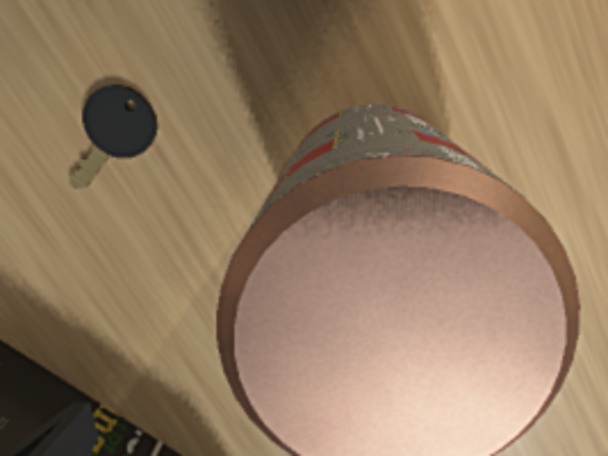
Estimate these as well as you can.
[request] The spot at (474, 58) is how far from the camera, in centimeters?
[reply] Roughly 19 centimeters from the viewpoint.
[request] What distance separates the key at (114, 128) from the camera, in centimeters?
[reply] It's roughly 21 centimeters from the lens.
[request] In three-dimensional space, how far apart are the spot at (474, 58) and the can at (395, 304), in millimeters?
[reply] Approximately 133 millimeters.
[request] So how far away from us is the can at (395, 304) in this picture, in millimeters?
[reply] Estimated at 91 millimeters.
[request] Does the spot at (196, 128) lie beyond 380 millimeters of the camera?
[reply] no
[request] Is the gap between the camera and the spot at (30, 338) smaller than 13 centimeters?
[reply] no
